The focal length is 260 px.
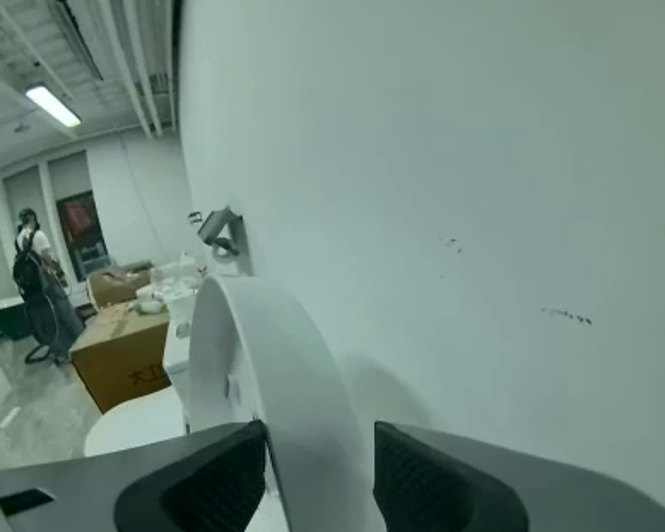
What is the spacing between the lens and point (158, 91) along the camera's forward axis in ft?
7.540

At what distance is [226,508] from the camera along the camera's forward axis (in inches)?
2.23

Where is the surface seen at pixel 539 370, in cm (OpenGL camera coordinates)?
(10.0, -4.7, -9.8)

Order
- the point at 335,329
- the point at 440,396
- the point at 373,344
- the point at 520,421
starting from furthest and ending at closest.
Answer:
1. the point at 335,329
2. the point at 373,344
3. the point at 440,396
4. the point at 520,421

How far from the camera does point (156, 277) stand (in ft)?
8.072

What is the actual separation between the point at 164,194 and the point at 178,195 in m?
0.217

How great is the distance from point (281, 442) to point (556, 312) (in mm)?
129

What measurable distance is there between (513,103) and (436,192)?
0.059 metres

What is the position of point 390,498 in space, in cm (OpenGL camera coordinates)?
(2.3, -8.7, -7.3)

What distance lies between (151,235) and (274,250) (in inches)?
165.47

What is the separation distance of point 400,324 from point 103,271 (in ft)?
12.787

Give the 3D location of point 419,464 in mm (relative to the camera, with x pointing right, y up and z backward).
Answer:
(28, -60, -64)

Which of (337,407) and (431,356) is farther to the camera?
(431,356)

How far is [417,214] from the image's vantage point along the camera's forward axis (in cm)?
15.4

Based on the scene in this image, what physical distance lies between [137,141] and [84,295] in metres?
2.453

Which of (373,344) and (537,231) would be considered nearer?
(537,231)

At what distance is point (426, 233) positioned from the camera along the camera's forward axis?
0.151 meters

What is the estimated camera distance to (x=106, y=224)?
10.537ft

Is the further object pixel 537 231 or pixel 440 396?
pixel 440 396

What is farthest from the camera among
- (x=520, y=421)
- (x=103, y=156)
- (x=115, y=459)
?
(x=103, y=156)

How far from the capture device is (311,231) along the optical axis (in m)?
0.283

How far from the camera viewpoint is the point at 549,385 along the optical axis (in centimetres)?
9.3

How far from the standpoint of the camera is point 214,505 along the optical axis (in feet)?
0.173
